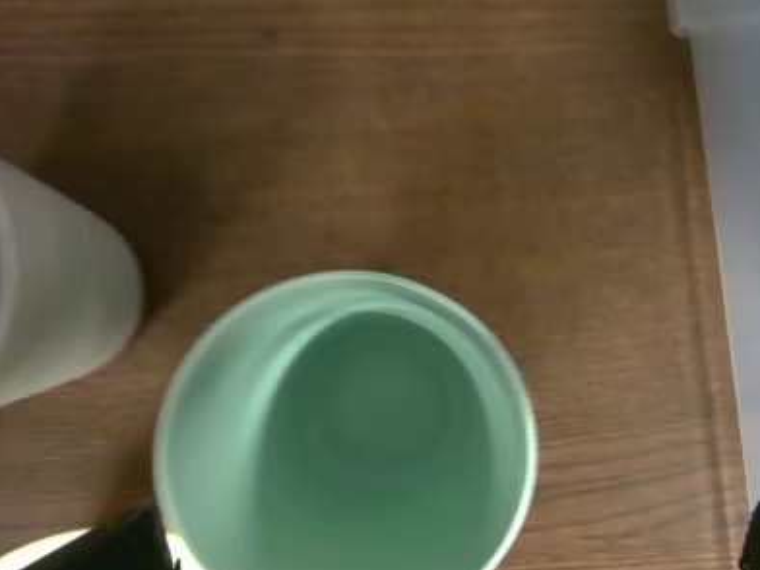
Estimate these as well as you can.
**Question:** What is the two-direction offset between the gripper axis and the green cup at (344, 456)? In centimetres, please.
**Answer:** left 4.0; down 6.4

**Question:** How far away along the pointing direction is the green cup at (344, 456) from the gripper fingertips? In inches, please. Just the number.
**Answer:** 3.9

